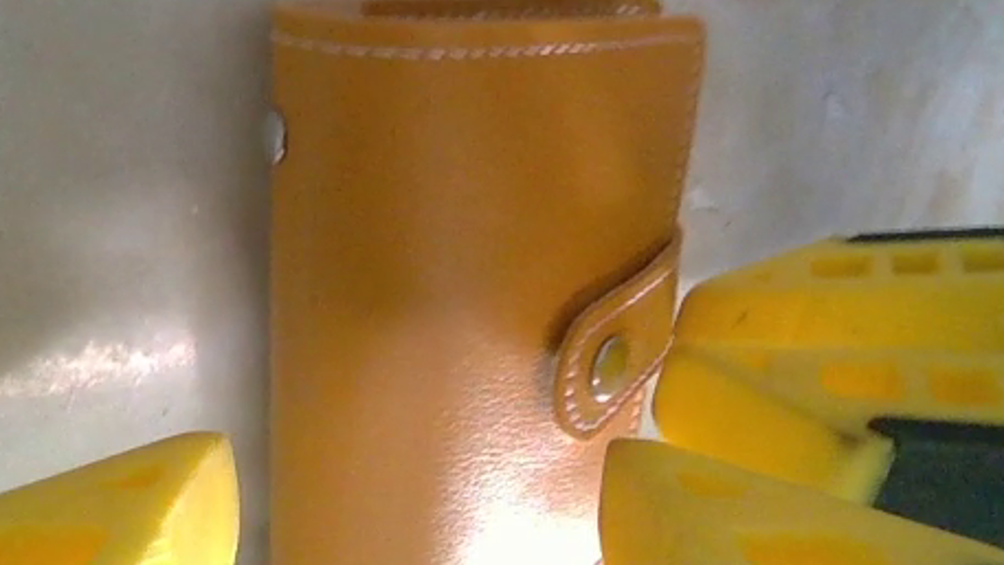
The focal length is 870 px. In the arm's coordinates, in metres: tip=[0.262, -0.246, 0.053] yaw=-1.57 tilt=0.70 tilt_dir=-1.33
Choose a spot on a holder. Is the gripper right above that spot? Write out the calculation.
Holder: pixel (449, 289)
Where the gripper would land: (299, 383)
Error right in the image ~ 0.016 m
Error up in the image ~ 0.013 m
Image right, in the arm's axes = (cos(yaw), sin(yaw)) = (cos(-1.57), sin(-1.57)) = (0.001, -1.000)
Image up, in the arm's axes = (-sin(yaw), cos(yaw)) = (1.000, 0.001)
Move = error right * image right + error up * image up = 0.016 * (0.001, -1.000) + 0.013 * (1.000, 0.001) = (0.013, -0.016) m
New position = tip + move = (0.262, -0.246) + (0.013, -0.016) = (0.275, -0.262) m
Length of the move = sqrt(0.013**2 + (-0.016)**2) = 0.021 m
Lined up (within 0.02 m)? 0.021 >= 0.02, so no
